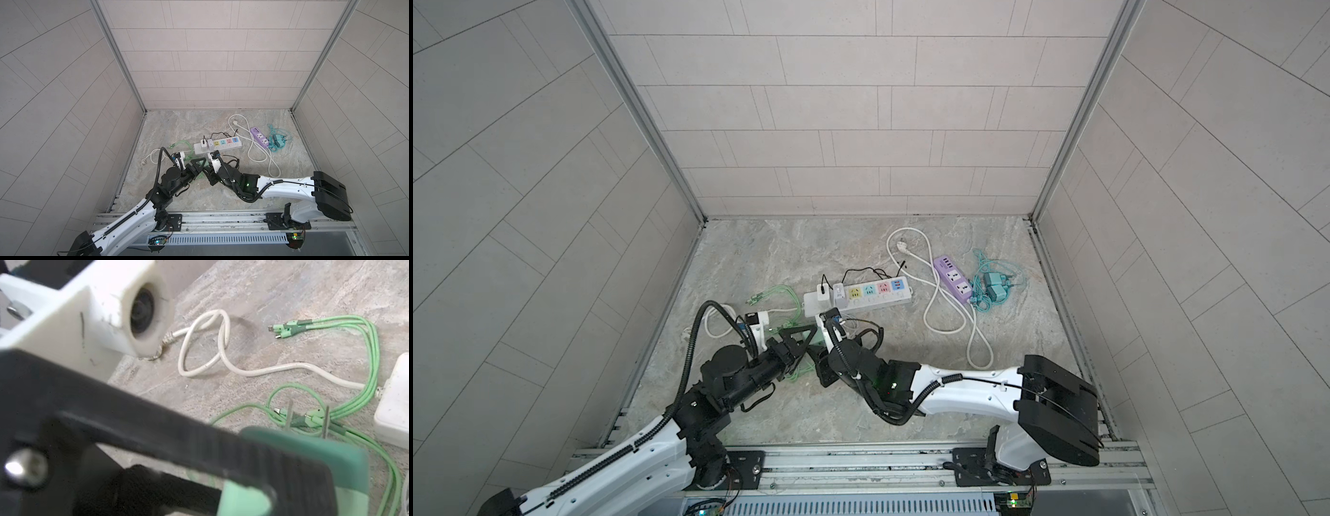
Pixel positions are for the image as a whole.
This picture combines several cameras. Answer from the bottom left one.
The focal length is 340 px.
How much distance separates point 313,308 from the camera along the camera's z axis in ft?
1.352

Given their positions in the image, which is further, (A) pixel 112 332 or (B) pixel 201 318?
(B) pixel 201 318

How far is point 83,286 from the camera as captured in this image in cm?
13.3

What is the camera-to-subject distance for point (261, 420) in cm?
33.8

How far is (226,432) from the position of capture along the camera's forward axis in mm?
86

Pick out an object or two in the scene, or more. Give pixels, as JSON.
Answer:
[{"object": "green cable", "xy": [375, 362]}]

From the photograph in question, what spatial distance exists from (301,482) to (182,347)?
38.6cm

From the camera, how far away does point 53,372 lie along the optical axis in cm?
8.6

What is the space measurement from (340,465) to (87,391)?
0.068m

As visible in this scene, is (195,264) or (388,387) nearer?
(388,387)

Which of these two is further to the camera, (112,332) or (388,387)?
(388,387)

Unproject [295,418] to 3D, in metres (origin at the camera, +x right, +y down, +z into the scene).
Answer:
(0.090, 0.029, 0.321)

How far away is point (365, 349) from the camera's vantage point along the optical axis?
0.335m

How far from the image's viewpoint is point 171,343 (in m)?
0.492

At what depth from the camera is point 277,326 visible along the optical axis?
1.335 ft

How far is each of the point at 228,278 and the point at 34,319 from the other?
0.446 meters

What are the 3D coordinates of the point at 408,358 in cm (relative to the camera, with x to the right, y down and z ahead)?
(18.2, -2.5, 26.9)
